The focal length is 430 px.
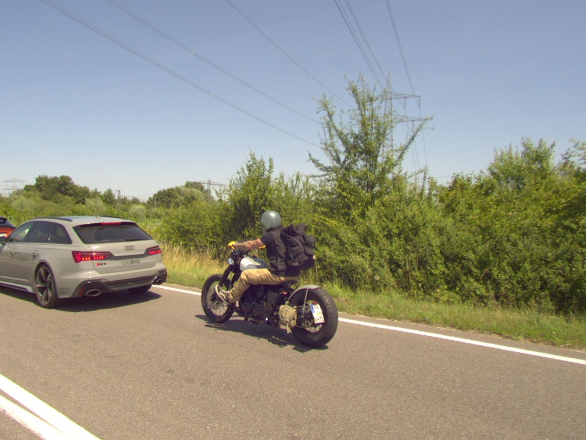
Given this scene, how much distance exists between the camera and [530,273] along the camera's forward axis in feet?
23.6

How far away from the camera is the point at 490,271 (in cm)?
753

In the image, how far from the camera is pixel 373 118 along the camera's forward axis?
388 inches

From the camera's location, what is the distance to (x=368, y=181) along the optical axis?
10.2 metres

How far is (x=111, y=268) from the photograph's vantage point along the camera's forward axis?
6477 mm

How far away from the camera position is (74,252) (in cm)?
629

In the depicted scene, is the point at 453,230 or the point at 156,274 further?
the point at 453,230

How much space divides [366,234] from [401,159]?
2223 mm

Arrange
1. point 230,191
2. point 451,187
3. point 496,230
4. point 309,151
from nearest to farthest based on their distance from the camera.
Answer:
point 496,230 < point 451,187 < point 309,151 < point 230,191

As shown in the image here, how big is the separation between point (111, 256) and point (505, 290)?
6405 millimetres

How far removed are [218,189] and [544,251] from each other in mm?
15934

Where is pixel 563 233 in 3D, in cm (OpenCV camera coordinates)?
(424, 21, 726)

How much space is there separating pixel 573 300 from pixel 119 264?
6970 millimetres

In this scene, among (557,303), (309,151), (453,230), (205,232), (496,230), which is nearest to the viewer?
(557,303)

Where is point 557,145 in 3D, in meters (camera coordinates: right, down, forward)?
(7.14, -1.99, 12.44)

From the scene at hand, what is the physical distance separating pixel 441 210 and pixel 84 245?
21.9 ft

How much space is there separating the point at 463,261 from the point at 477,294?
600 millimetres

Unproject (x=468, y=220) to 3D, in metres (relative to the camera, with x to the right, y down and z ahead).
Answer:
(3.28, 0.00, 8.47)

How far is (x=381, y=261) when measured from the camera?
8361mm

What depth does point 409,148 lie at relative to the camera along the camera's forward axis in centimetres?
934

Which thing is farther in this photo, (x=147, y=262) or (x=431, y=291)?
(x=431, y=291)

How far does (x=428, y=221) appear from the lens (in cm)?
862
